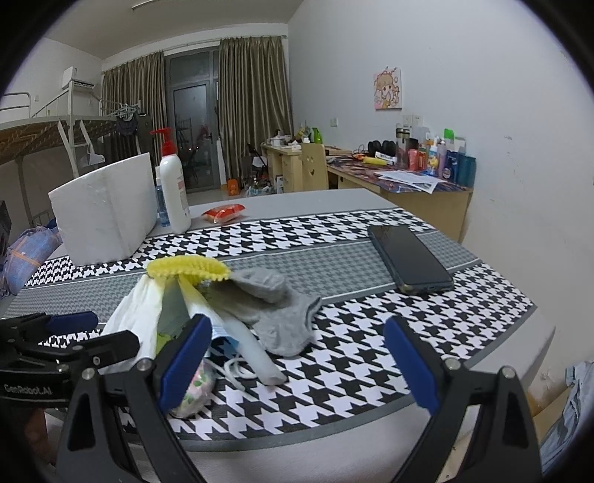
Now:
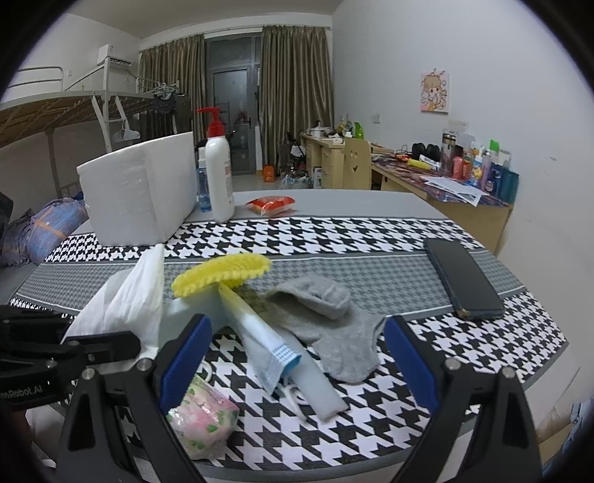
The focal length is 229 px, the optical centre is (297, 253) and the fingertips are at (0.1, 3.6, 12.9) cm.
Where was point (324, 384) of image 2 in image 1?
[265, 360]
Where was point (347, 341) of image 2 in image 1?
[284, 320]
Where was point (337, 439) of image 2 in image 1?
[278, 409]
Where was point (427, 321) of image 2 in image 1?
[367, 299]
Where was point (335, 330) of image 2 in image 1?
[274, 312]
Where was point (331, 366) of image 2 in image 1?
[267, 341]
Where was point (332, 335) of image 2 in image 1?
[270, 316]
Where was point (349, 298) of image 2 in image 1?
[285, 283]
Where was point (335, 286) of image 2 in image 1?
[273, 273]
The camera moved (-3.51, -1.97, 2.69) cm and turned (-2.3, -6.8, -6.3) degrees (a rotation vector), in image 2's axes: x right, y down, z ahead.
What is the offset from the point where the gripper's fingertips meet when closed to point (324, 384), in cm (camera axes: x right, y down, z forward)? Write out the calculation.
In image 1: (265, 360)
Lens distortion: too large to triangulate
Depth ≈ 13.9 cm
Right of the camera ≈ 1.9 cm
Down from the camera ≈ 9.1 cm
Offset = (right, down, depth) − fingertips = (1.9, 9.1, 13.9) − (0.1, 3.6, 12.9) = (1.8, 5.5, 1.0) cm
Between the fingers? no
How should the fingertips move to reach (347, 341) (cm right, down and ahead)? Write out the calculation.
In image 1: (284, 320)
Lens distortion: too large to triangulate
Depth ≈ 16.9 cm
Right of the camera ≈ 4.0 cm
Down from the camera ≈ 7.0 cm
Offset = (right, down, depth) − fingertips = (4.0, 7.0, 16.9) − (0.1, 3.6, 12.9) = (3.9, 3.4, 4.0) cm
Between the fingers? no
